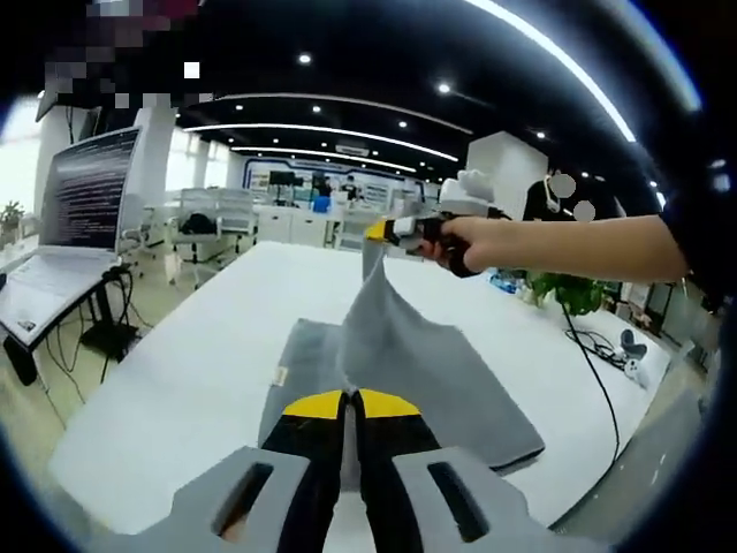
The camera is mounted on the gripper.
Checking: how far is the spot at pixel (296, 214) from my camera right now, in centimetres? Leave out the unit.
268.8
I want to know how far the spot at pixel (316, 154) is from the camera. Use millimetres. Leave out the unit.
5065
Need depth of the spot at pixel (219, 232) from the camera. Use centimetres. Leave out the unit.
217.5
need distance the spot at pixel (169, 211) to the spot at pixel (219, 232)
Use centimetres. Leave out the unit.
131.0
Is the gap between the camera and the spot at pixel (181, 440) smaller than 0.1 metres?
No
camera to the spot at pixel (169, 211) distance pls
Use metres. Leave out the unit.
2.504
